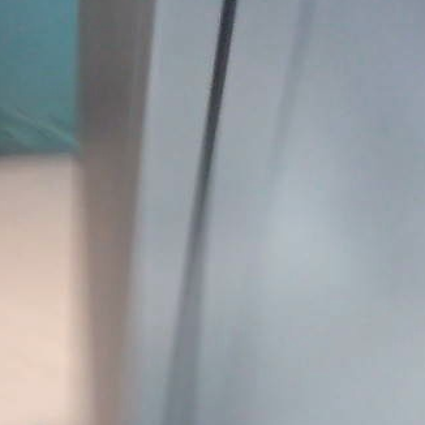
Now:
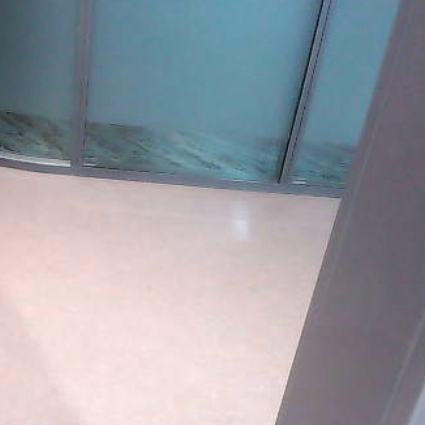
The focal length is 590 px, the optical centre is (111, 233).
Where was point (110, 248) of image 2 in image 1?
out of view
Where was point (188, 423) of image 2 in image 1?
[51, 392]
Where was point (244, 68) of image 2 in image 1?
[55, 32]
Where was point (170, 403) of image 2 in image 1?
[33, 378]
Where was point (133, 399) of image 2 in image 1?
out of view
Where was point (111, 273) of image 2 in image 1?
out of view
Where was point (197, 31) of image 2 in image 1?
[2, 0]
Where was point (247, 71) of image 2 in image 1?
[58, 34]
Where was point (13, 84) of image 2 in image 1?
out of view
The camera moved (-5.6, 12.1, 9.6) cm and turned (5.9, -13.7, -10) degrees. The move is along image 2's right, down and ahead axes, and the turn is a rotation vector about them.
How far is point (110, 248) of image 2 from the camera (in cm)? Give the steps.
Same point in image 1: out of view, so can't triangulate
Estimated depth ≈ 208.2 cm
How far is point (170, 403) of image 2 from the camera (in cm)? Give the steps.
Same point in image 1: (33, 378)
Lens distortion: small
With the camera's turn undone = (33, 378) rotated by (-5.9, 13.7, 10) degrees = (144, 439)
Parallax in y = 439 − 403 = 36 px
Pixels from centre = 439 − 233 = 206 px
Depth = (focal length × move down − pixels from centre × move ahead) ÷ parallax = (590 × 12.1 − 206 × 9.6) ÷ 36 = (7139 − 1977.6) ÷ 36 = 5161.4 ÷ 36 = 143.4 cm
